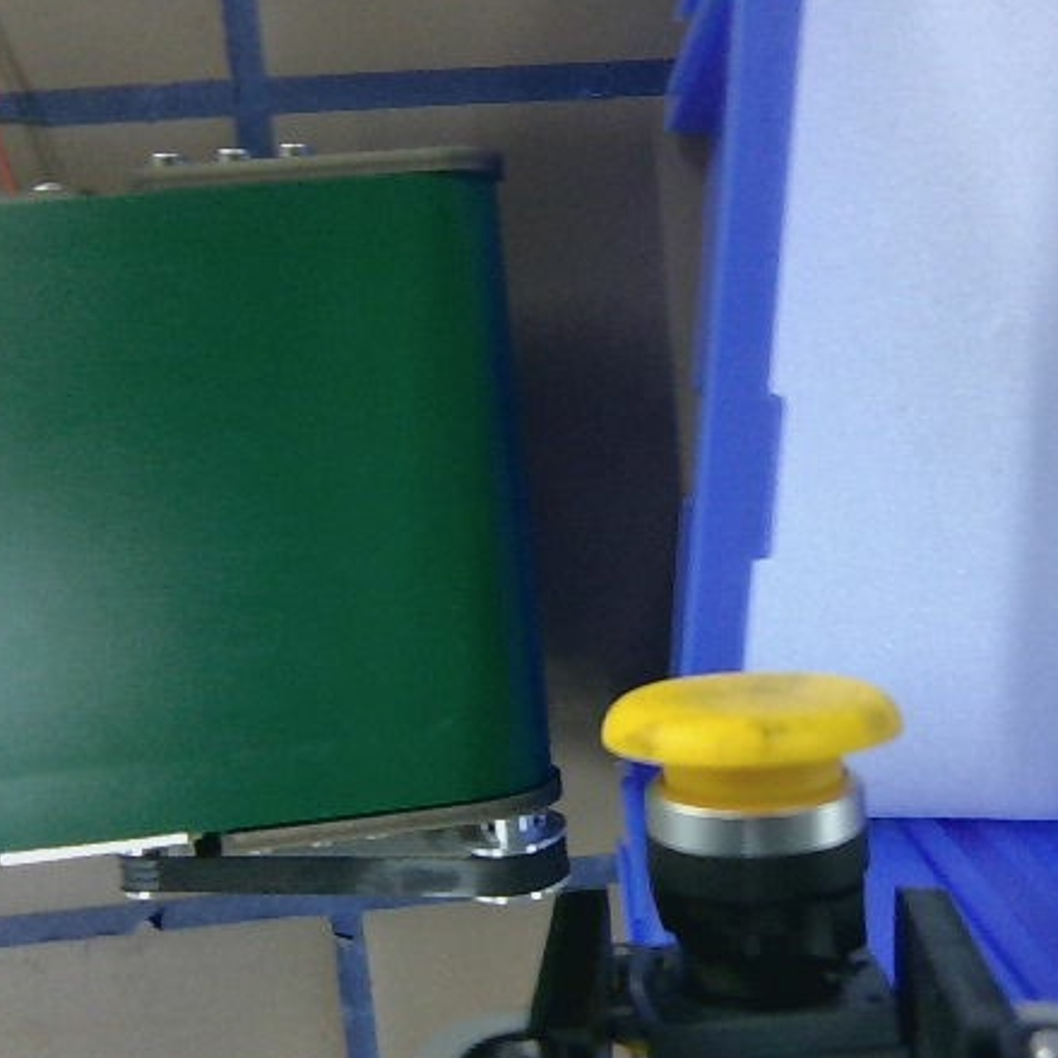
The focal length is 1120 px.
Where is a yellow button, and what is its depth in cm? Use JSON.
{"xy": [741, 741], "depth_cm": 14.7}
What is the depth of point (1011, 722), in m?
0.332
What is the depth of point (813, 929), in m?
0.146
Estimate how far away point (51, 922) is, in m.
0.344
